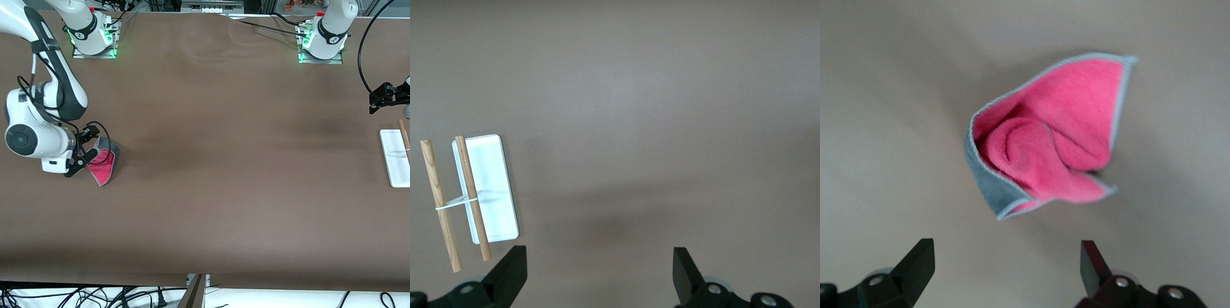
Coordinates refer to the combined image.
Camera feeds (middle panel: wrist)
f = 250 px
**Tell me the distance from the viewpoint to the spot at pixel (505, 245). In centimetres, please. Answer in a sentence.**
The distance from the camera to the spot at pixel (505, 245) is 57.1 cm.

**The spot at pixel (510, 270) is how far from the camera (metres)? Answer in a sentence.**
In this image, the depth of the spot at pixel (510, 270) is roughly 0.126 m.

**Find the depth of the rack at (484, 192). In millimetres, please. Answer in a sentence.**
The camera sees the rack at (484, 192) at a depth of 554 mm.

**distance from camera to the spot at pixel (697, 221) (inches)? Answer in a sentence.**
The z-distance from the camera to the spot at pixel (697, 221) is 22.1 in.

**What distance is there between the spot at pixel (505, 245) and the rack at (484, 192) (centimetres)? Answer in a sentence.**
The Euclidean distance from the spot at pixel (505, 245) to the rack at (484, 192) measures 13.4 cm.

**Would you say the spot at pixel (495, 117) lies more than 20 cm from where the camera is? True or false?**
True

